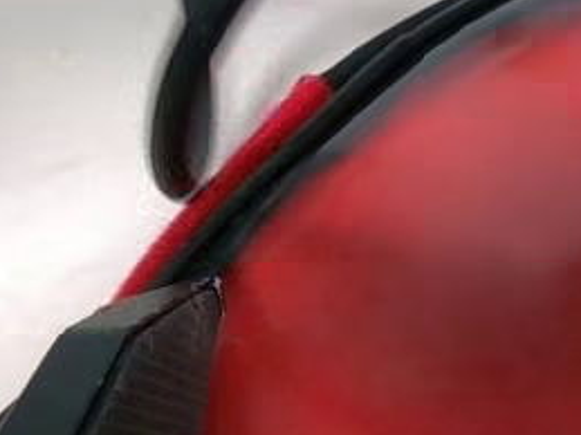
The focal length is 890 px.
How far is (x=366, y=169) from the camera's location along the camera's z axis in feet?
0.38

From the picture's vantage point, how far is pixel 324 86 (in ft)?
0.41

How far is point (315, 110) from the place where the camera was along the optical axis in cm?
12.2

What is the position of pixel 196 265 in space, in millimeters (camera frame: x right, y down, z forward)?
(-11, 6, 112)

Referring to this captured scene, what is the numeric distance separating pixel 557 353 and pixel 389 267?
22mm

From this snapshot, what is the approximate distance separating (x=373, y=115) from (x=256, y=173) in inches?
0.68

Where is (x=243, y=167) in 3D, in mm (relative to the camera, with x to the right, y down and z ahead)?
(-6, -7, 119)

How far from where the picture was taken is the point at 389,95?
0.12 m

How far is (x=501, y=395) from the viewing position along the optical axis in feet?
0.31

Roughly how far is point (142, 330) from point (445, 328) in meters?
0.04

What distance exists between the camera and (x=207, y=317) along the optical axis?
0.10 metres

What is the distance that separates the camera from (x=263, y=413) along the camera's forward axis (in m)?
0.10

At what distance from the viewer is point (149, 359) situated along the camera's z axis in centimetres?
8.0

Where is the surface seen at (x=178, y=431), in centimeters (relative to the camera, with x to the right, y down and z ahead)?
(-1.0, 2.0, 8.6)

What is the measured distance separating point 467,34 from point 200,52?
0.04m

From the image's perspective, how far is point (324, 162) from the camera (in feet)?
0.38
